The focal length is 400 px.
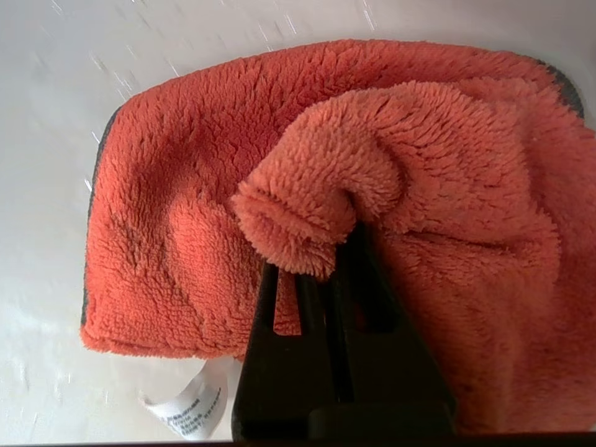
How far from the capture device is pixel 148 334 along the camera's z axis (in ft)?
0.422

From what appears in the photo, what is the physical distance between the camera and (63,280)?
149 mm

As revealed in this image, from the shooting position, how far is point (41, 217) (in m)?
0.142

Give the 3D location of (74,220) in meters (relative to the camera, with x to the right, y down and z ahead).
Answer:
(-0.082, -0.001, 0.143)

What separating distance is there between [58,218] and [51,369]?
6.4 centimetres

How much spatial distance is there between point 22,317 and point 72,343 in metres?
0.021

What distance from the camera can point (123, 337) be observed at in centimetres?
12.7

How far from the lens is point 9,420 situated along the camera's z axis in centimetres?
16.0

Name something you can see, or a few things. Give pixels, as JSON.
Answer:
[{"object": "towel", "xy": [184, 248]}]

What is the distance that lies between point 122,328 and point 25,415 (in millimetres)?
80

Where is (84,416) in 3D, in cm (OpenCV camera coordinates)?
(-8.8, 7.9, 15.9)

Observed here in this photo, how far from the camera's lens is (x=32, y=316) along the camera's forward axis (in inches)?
5.97

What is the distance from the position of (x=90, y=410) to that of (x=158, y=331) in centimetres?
6.3

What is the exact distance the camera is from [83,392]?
15.8 centimetres

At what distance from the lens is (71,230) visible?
144mm
